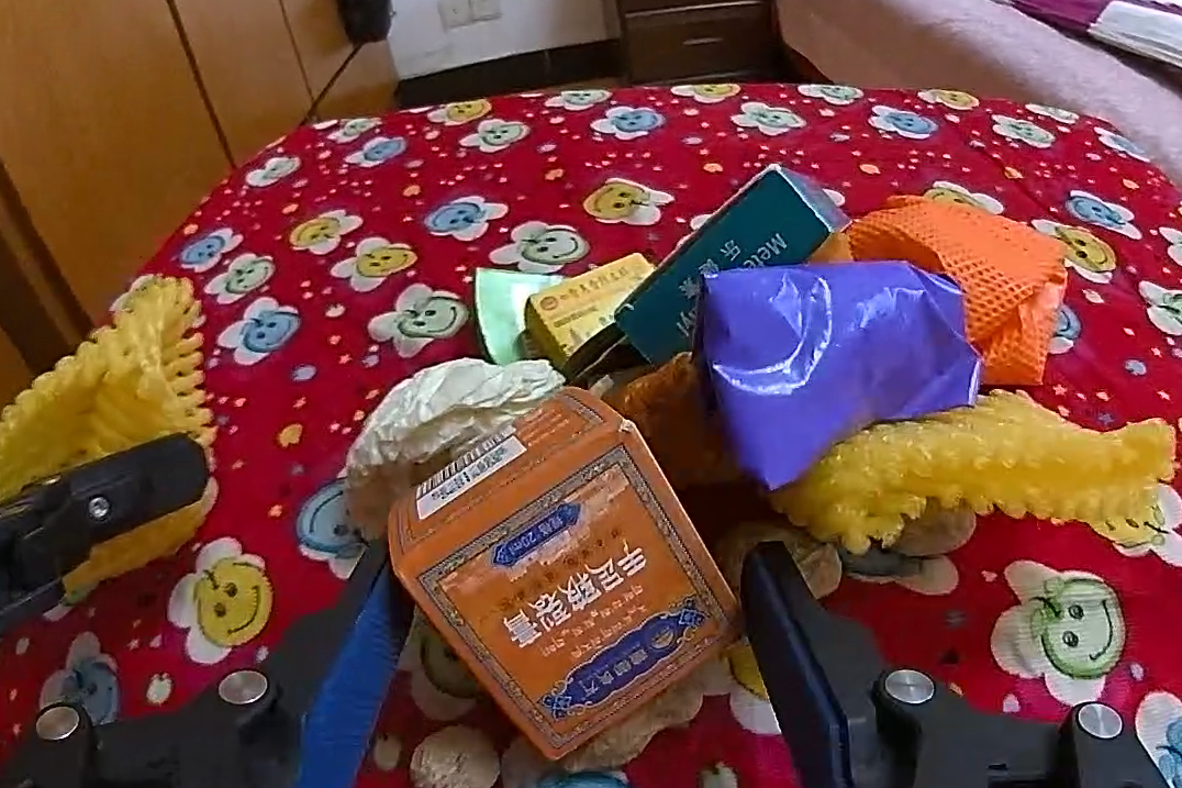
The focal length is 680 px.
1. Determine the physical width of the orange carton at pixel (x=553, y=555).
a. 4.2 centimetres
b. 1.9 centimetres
a
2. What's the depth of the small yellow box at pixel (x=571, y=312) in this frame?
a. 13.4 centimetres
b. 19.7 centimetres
b
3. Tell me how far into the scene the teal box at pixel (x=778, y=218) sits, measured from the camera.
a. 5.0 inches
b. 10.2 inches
a
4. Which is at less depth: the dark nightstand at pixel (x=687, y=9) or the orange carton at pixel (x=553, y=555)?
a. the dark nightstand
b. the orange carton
b
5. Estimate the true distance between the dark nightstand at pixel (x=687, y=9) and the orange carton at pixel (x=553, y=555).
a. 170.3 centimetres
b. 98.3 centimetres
a
